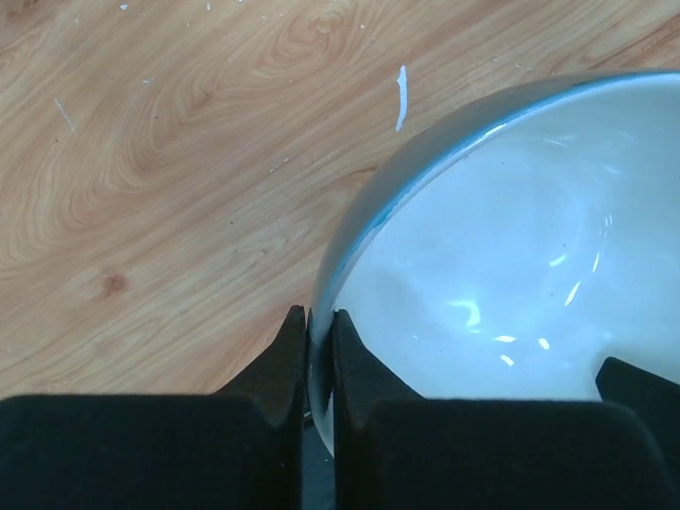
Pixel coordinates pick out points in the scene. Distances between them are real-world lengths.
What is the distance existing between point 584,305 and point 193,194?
0.691 ft

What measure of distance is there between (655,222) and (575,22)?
13.5 cm

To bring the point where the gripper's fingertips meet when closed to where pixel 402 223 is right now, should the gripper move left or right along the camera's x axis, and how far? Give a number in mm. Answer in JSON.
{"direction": "right", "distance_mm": 29}

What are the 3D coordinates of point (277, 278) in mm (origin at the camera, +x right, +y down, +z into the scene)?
(-39, 15, 281)

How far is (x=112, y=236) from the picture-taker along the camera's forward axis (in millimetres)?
278

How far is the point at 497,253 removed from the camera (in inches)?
7.03

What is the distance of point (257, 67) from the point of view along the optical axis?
0.252 meters

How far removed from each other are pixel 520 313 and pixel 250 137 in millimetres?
170

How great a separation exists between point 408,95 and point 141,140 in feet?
0.508

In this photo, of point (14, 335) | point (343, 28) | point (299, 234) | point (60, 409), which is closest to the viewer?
point (60, 409)

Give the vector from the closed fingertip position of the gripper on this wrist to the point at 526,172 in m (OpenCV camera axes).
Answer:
(0.071, -0.048, 0.012)

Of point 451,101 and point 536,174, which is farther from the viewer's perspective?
point 451,101

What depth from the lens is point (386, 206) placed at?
0.106 meters

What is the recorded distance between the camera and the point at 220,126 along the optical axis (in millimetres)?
260

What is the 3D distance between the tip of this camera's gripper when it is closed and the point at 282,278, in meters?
0.135

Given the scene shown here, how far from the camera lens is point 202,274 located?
0.926 feet

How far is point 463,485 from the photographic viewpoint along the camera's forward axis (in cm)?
3.0

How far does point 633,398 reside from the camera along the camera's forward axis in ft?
0.568

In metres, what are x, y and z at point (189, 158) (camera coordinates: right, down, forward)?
(-0.088, -0.056, 0.265)

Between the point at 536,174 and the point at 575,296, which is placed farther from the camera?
the point at 575,296

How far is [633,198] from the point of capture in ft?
0.525

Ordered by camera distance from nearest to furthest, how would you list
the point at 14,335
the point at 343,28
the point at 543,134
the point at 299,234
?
the point at 543,134
the point at 343,28
the point at 299,234
the point at 14,335

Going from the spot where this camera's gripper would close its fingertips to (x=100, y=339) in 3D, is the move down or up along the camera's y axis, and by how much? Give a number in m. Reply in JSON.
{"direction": "down", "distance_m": 0.036}

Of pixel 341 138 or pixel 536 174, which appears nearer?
pixel 536 174

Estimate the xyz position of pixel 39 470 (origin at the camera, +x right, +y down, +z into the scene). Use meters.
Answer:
(-0.020, 0.015, 0.030)

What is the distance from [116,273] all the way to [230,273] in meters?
0.074

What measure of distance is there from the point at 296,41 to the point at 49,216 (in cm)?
18.4
